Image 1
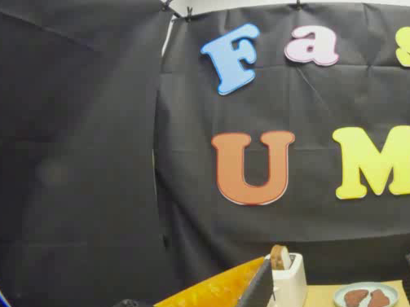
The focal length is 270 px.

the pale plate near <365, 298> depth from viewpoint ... 57.3 cm
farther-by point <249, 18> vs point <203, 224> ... 16.3 cm
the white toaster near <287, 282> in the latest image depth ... 60.1 cm
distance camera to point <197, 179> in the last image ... 105.4 cm
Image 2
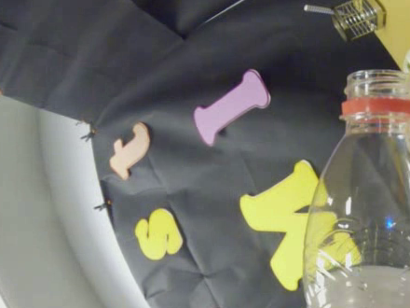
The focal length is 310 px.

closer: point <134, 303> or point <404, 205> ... Point <404, 205>
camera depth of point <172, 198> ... 115.7 cm
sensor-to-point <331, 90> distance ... 79.0 cm
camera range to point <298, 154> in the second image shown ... 82.9 cm
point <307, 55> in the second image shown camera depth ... 85.2 cm
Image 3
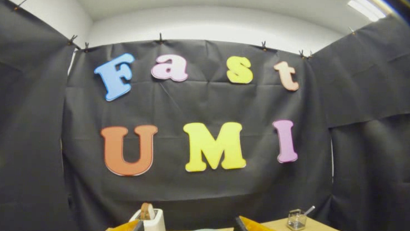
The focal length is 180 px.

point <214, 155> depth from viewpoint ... 96.4 cm
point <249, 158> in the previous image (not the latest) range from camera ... 94.6 cm
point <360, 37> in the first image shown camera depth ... 93.0 cm
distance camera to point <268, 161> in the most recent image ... 100.0 cm
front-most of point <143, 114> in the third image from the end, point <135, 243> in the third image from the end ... Point <135, 243> in the third image from the end
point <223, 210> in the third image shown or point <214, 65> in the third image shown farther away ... Point <214, 65> in the third image shown
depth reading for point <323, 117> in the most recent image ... 120.2 cm
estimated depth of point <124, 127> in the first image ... 101.3 cm
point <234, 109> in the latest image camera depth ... 111.3 cm
